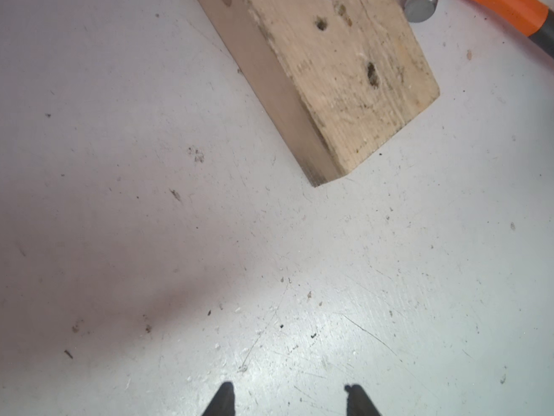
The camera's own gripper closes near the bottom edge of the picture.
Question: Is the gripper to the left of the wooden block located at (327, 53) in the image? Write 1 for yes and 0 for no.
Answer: 1

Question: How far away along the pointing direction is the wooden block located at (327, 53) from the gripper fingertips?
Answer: 9.7 centimetres

